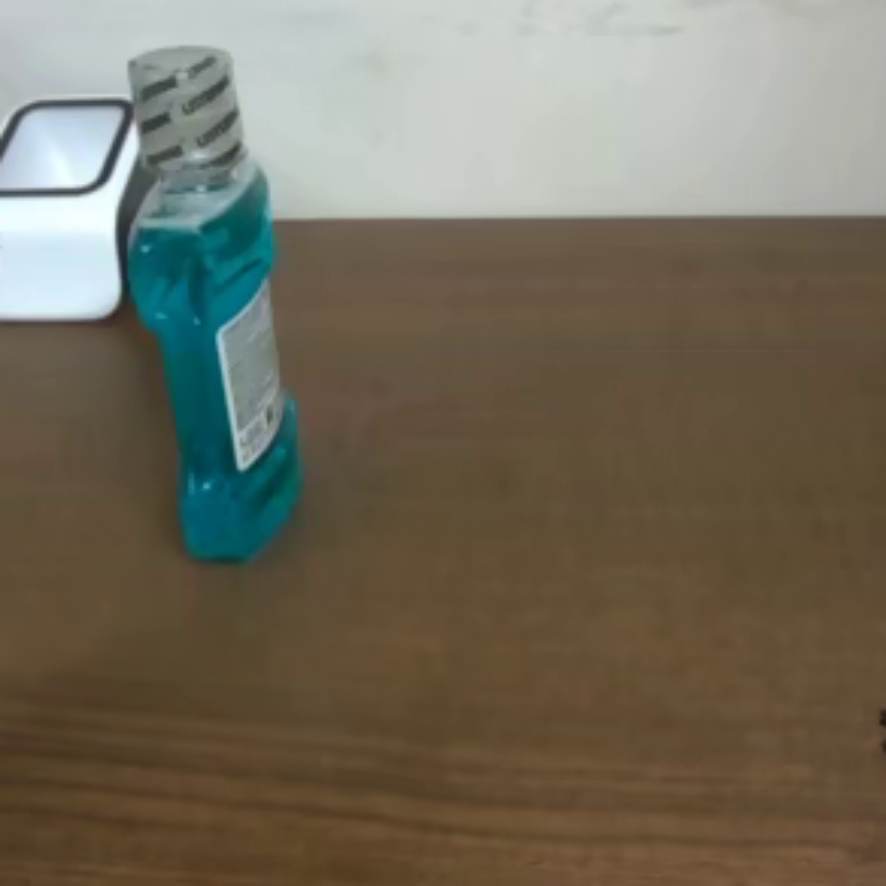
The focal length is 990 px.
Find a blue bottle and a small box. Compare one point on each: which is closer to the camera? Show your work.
Blue bottle: pixel (198, 244), depth ≈ 29.7 cm
Small box: pixel (50, 201), depth ≈ 51.3 cm
Depths: 29.7 < 51.3
Answer: blue bottle
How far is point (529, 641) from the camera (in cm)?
32.1
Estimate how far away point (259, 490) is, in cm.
35.3
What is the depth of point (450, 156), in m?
0.619
